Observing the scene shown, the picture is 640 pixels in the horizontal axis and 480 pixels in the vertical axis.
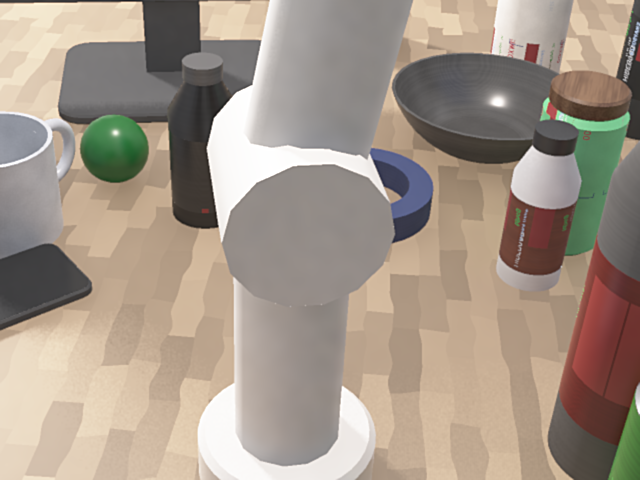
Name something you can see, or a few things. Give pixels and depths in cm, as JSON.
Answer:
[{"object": "mug", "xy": [31, 180], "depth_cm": 70.8}, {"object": "bottle", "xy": [194, 137], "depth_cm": 72.9}]

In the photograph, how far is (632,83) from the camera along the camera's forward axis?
2.972 feet

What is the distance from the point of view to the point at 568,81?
28.18 inches

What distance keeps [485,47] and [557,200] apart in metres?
0.454

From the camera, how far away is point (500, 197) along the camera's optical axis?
0.834m

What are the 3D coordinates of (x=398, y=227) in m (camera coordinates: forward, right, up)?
(0.764, 0.061, 0.010)

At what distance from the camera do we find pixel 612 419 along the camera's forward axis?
21.23 inches

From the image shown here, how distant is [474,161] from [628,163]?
0.376 metres

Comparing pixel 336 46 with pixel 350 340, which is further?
pixel 350 340

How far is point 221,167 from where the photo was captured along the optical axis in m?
0.448

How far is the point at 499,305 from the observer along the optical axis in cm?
71.2

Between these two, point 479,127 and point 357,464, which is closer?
point 357,464

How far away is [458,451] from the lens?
59.2 centimetres

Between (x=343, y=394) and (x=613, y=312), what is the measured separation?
0.164m

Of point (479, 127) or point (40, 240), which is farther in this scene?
point (479, 127)

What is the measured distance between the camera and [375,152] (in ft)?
2.756

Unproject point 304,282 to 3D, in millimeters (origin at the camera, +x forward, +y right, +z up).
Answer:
(444, -7, -19)

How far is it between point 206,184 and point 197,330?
131 millimetres
